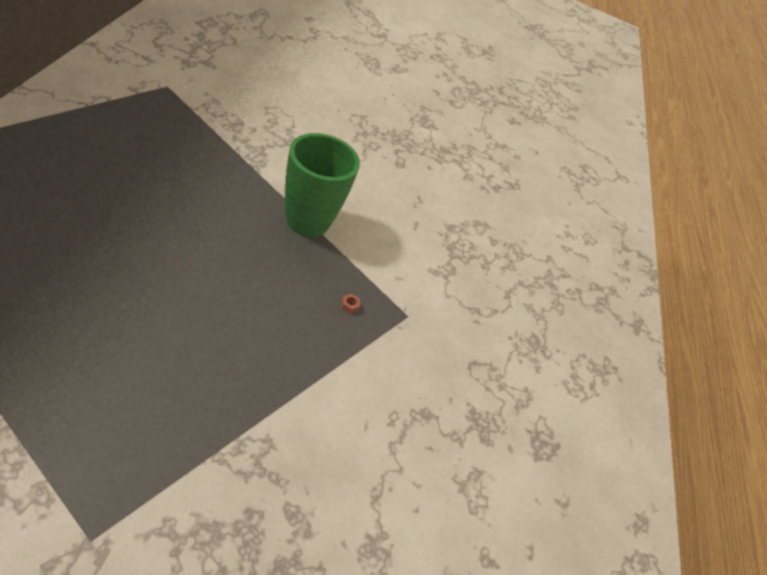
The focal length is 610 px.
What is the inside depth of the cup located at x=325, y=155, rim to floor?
6.8 cm.
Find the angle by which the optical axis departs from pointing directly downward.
43 deg.
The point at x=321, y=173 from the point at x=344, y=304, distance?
11.8 cm.
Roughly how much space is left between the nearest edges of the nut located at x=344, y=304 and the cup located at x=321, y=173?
6.5 cm.
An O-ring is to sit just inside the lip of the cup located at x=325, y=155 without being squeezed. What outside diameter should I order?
4.8 cm.
